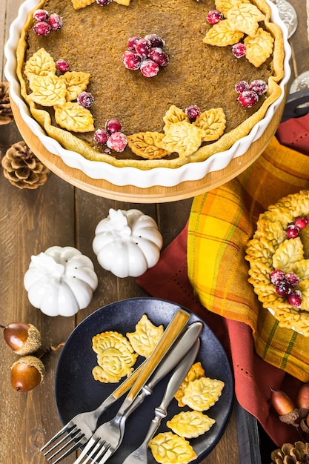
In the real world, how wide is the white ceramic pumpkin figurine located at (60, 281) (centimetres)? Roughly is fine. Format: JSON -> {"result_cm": 8}
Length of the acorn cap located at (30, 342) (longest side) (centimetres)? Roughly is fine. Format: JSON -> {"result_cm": 3}
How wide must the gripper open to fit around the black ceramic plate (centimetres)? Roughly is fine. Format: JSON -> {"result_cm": 19}
